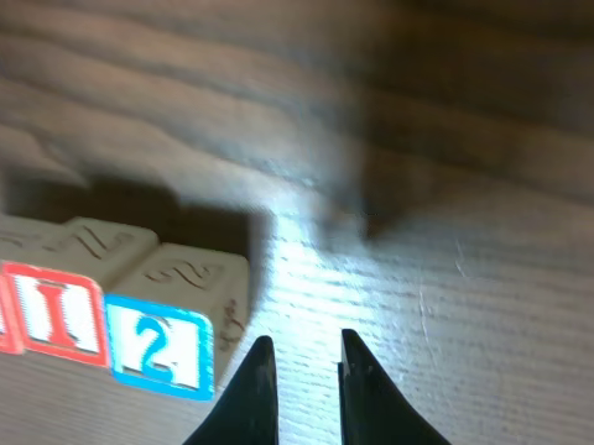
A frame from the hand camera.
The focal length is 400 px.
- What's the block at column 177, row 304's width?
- 3.8 centimeters
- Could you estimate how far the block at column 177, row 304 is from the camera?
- 9.8 centimeters
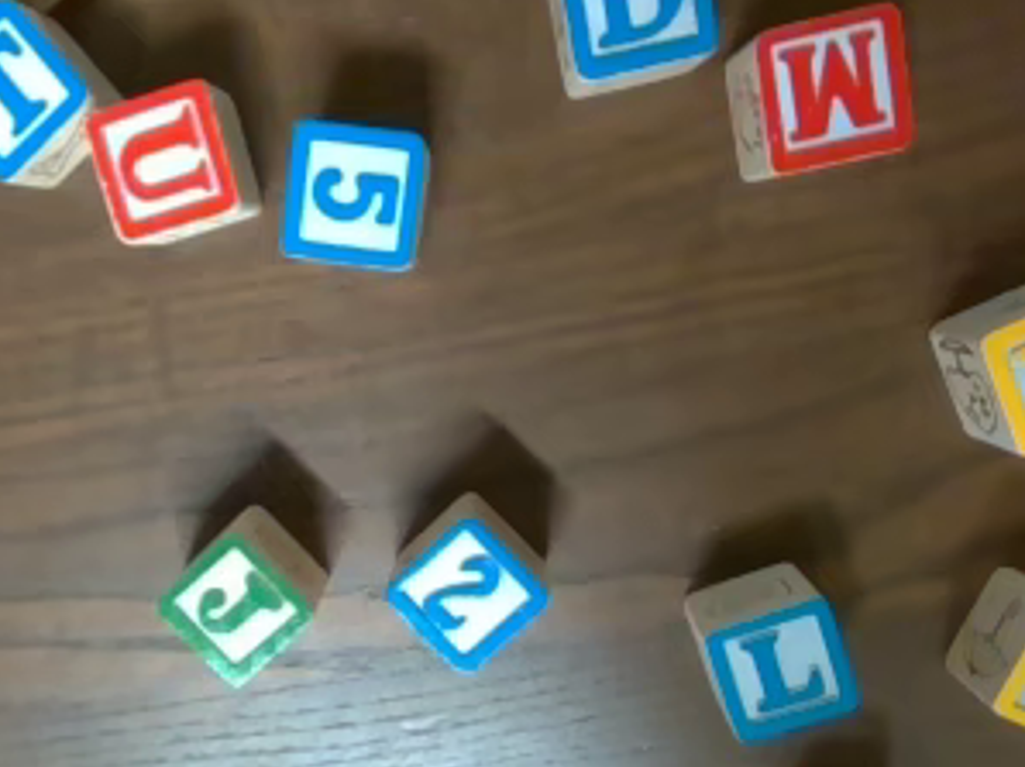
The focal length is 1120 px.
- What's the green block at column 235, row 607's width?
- 3.0 centimeters
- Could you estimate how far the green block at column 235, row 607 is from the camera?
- 27.8 centimeters
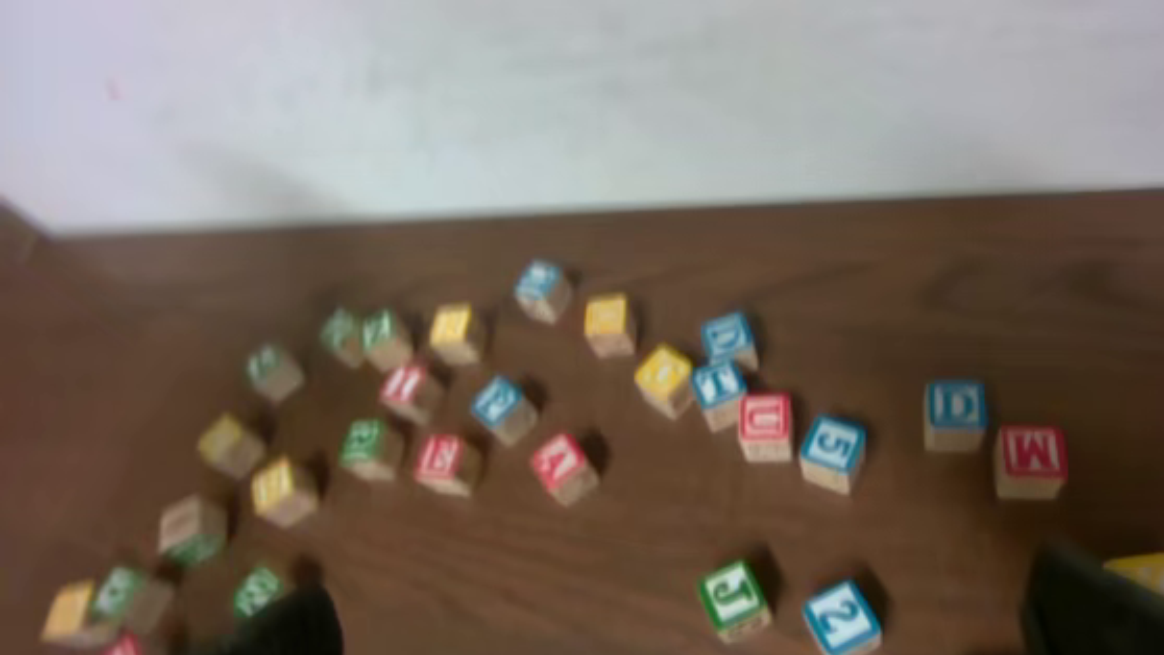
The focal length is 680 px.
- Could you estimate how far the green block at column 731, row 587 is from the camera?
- 36.4 centimeters
